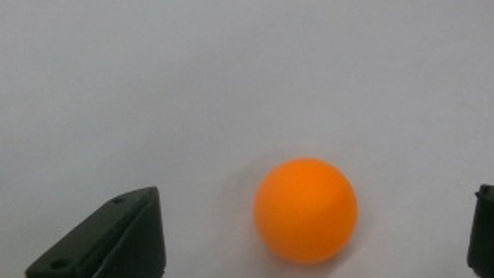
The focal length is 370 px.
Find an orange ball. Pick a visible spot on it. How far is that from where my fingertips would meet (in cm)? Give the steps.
Where the fingertips would meet: at (311, 206), depth ≈ 11.4 cm
Orange ball: at (306, 205), depth ≈ 12.9 cm
Forward = object depth − fingertip depth = 12.9 − 11.4 = 1.5 cm
Right of the fingertips ≈ 0.0 cm
Down from the fingertips ≈ 0.0 cm
Total distance = √(forward² + right² + down²) = √(1.5² + 0.0² + 0.0²) = 1.5 cm
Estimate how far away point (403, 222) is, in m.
0.168
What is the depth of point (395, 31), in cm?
22.2
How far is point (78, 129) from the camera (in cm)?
17.0
